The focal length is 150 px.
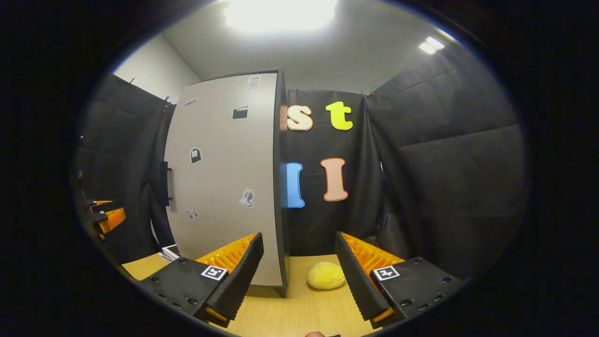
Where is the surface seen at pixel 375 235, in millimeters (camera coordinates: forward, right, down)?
(853, 515, 496)

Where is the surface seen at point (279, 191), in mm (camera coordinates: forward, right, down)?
(362, -51, 54)

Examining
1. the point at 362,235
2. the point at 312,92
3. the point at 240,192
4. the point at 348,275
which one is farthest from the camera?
the point at 312,92

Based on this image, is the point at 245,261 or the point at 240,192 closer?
the point at 245,261

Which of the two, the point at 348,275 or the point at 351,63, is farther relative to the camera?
the point at 351,63

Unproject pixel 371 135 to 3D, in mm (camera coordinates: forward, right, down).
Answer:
(982, 526, -307)

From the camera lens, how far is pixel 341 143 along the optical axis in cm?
100.3

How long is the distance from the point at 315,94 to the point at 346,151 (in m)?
0.61

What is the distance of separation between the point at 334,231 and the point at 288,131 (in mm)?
828

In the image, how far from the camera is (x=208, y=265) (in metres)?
0.07

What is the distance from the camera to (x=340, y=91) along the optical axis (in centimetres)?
110.1

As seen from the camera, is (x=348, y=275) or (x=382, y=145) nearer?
(x=348, y=275)

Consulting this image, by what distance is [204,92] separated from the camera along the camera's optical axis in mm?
348

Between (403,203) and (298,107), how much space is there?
1.03 meters

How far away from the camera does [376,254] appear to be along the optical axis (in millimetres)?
92

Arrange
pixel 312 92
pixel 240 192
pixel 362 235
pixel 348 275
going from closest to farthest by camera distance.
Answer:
pixel 348 275
pixel 240 192
pixel 362 235
pixel 312 92

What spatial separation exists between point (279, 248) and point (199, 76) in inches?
106.75

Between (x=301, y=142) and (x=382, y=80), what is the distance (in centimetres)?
123.0

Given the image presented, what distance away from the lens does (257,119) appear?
1.178 feet

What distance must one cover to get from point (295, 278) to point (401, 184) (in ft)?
2.56

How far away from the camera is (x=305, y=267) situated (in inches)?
23.91

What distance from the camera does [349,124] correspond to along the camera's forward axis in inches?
40.64

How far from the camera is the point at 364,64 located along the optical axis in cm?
117.5
